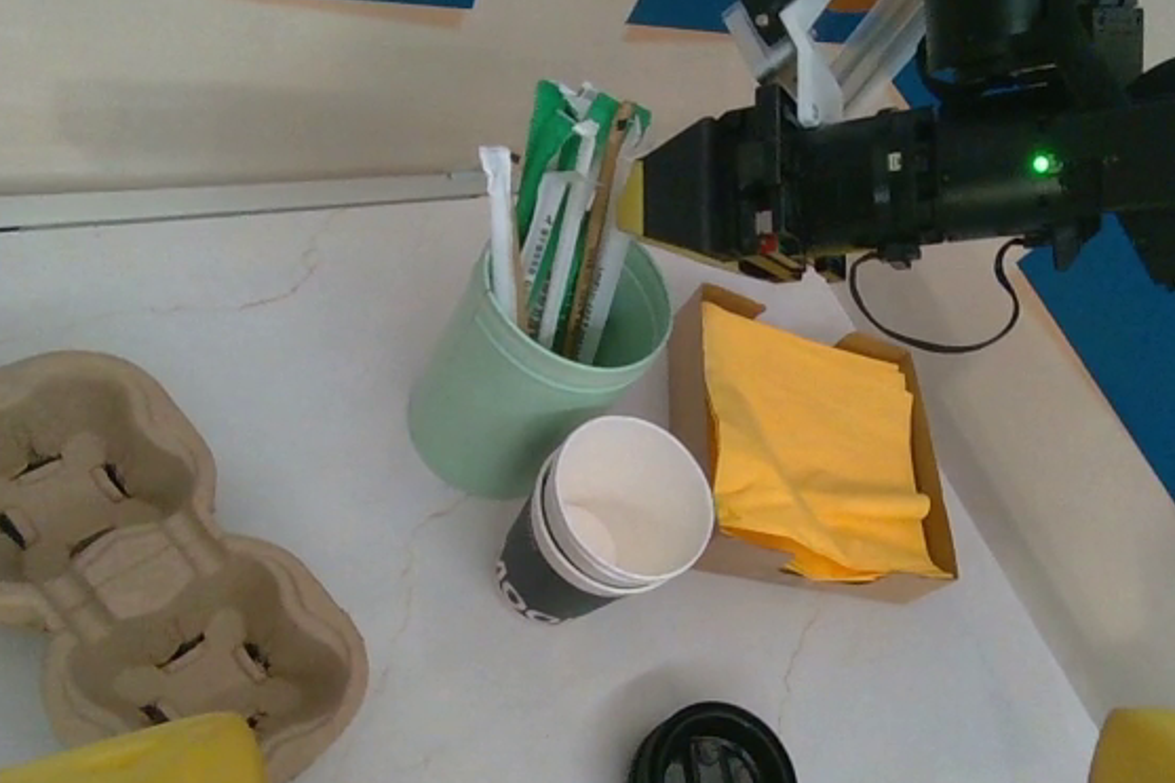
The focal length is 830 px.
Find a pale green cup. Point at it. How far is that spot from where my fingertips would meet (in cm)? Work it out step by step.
Where the fingertips would meet: pixel (675, 755), depth ≈ 9.4 cm
Pale green cup: pixel (498, 399), depth ≈ 43.1 cm
Ahead = object depth − fingertip depth = 43.1 − 9.4 = 33.7 cm
Right of the fingertips ≈ -8.6 cm
Down from the fingertips ≈ -5.9 cm
Total distance = √(ahead² + right² + down²) = √(33.7² + (-8.6)² + (-5.9)²) = 35.3 cm
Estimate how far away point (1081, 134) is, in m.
0.279
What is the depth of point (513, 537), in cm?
45.0
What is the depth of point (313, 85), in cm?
51.9
